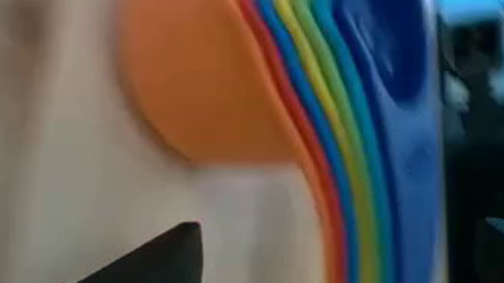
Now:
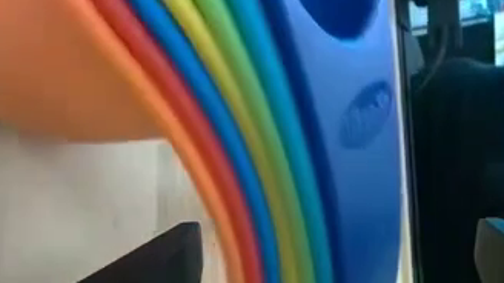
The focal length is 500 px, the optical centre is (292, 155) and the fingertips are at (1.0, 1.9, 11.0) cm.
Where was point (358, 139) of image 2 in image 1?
[415, 175]
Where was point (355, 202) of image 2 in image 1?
[411, 217]
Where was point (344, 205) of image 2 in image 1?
[404, 218]
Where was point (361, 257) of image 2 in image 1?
[413, 253]
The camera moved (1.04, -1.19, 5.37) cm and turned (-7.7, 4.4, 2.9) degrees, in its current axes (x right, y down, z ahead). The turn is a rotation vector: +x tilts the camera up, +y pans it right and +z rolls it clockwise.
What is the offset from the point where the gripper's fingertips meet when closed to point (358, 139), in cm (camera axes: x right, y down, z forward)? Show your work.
Same point in image 1: (415, 175)
Lens distortion: small
With the camera's turn undone = (415, 175) rotated by (7.7, -4.4, -2.9) degrees = (375, 103)
Shift in y = 103 - 139 = -36 px
Pixels from centre = 103 - 155 = -52 px
Depth = (focal length * move down - pixels from centre * move ahead) / shift = (500 * (-1.19) - (-52) * 5.37) / (-36) = (-595 - (-279.24)) / (-36) = -315.76 / (-36) = 8.8 cm
Right of the camera = (x - centre x) * depth / focal length = (358 - 292) * 8.8 / 500 = 1.2 cm
Down from the camera = (y - centre y) * depth / focal length = (139 - 155) * 8.8 / 500 = -0.3 cm
Offset = (right, down, depth) - fingertips = (1.2, -0.3, 8.8) - (1.0, 1.9, 11.0) = (0.2, -2.2, -2.2) cm
Between the fingers? no
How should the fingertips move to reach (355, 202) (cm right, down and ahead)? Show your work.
Same point in image 1: (411, 217)
Lens distortion: small
With the camera's turn undone = (411, 217) rotated by (7.7, -4.4, -2.9) degrees = (372, 144)
Shift in y = 144 - 202 = -58 px
Pixels from centre = 144 - 155 = -11 px
Depth = (focal length * move down - pixels from centre * move ahead) / shift = (500 * (-1.19) - (-11) * 5.37) / (-58) = (-595 - (-59.07)) / (-58) = -535.93 / (-58) = 9.2 cm
Right of the camera = (x - centre x) * depth / focal length = (355 - 292) * 9.2 / 500 = 1.2 cm
Down from the camera = (y - centre y) * depth / focal length = (202 - 155) * 9.2 / 500 = 0.9 cm
Offset = (right, down, depth) - fingertips = (1.2, 0.9, 9.2) - (1.0, 1.9, 11.0) = (0.2, -1.0, -1.8) cm
Between the fingers? maybe
